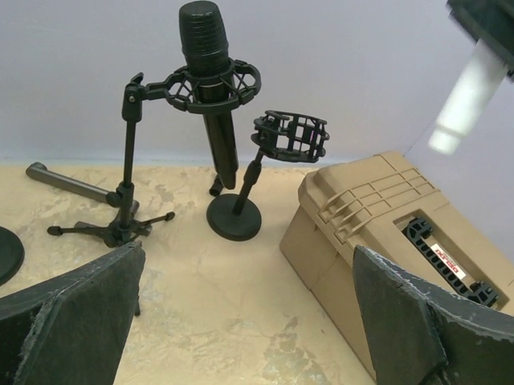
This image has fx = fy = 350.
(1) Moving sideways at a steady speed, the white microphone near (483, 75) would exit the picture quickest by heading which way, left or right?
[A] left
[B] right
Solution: B
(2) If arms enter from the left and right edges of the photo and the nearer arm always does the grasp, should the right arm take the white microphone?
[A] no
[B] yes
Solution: B
